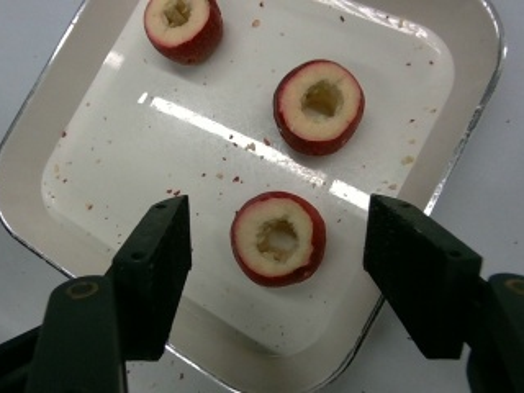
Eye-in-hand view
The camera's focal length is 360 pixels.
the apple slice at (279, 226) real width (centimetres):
3
